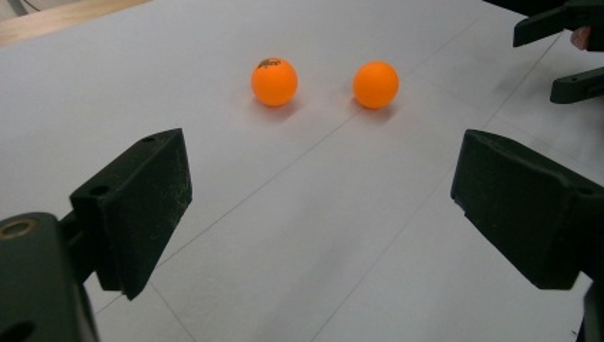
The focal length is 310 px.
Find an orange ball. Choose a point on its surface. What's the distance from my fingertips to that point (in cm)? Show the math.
Where the fingertips would meet: pixel (315, 157), depth ~ 10.8 cm
Orange ball: pixel (274, 74), depth ~ 24.7 cm
Forward = object depth - fingertip depth = 24.7 - 10.8 = 13.9 cm
Right of the fingertips ~ -2.7 cm
Down from the fingertips ~ -7.2 cm
Total distance = sqrt(forward**2 + right**2 + down**2) = sqrt(13.9**2 + (-2.7)**2 + (-7.2)**2) = 15.9 cm
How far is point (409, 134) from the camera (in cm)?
26.8
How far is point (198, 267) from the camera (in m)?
0.183
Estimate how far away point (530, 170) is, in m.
0.070
